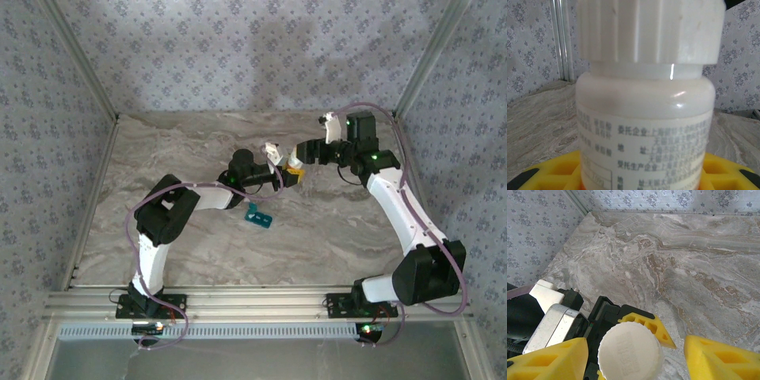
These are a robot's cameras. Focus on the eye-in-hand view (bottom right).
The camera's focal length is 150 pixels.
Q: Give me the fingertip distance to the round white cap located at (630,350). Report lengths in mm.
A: That's about 8mm.
